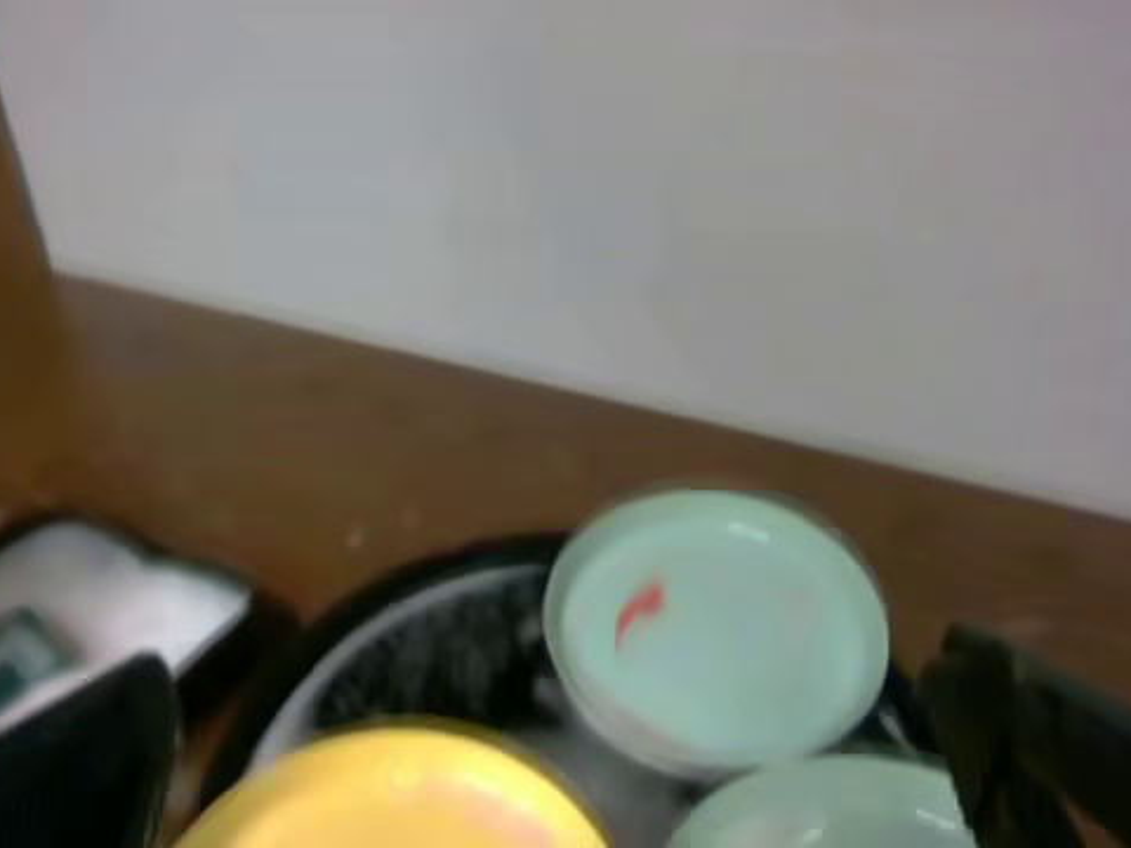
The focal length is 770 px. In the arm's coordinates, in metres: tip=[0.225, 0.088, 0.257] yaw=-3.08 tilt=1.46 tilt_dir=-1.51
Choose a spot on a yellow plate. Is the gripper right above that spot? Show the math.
Yellow plate: pixel (385, 787)
Spot straight below the gripper: below the image
Error right in the image ~ -0.070 m
Error up in the image ~ 0.155 m
Image right, in the arm's axes = (cos(yaw), sin(yaw)) = (cos(-3.08), sin(-3.08)) = (-0.998, -0.062)
Image up, in the arm's axes = (-sin(yaw), cos(yaw)) = (0.062, -0.998)
Move = error right * image right + error up * image up = -0.070 * (-0.998, -0.062) + 0.155 * (0.062, -0.998) = (0.079, -0.150) m
Goal = tip + move = (0.225, 0.088) + (0.079, -0.150) = (0.304, -0.062) m
Distance to move = sqrt(0.079**2 + (-0.150)**2) = 0.170 m
Lined up (within 0.02 m)? 0.170 >= 0.02, so no
